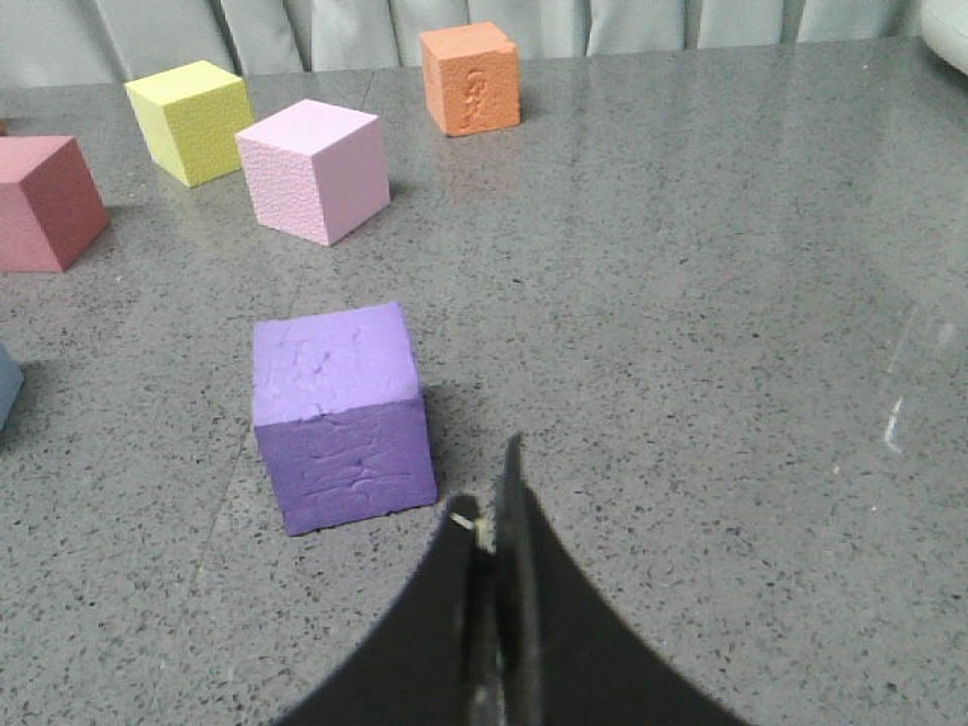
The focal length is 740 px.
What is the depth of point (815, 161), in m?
0.50
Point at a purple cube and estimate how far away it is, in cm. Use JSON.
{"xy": [338, 401], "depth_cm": 25.9}
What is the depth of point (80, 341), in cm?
39.4
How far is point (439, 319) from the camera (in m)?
0.39
